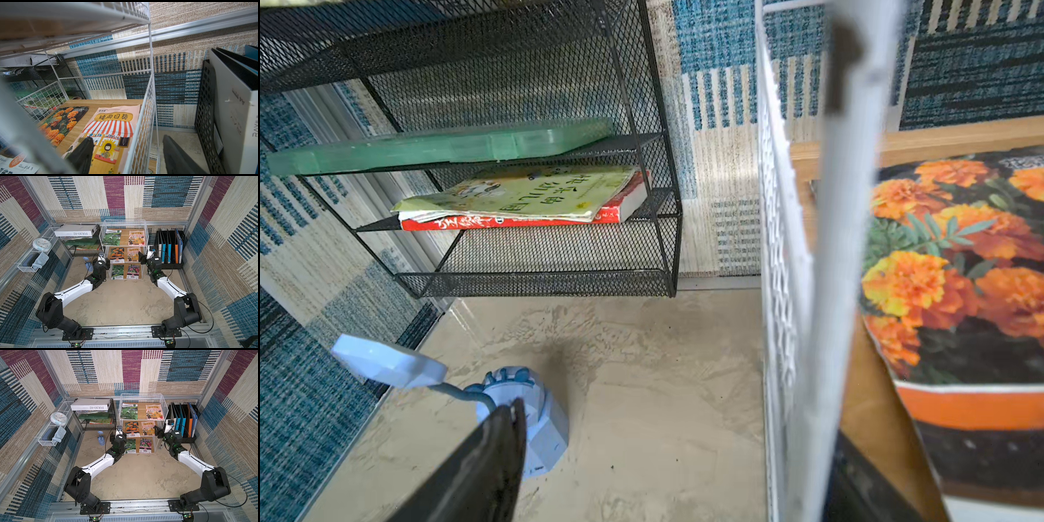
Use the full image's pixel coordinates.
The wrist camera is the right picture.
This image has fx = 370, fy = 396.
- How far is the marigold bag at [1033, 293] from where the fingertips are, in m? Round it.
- It measures 0.12 meters.
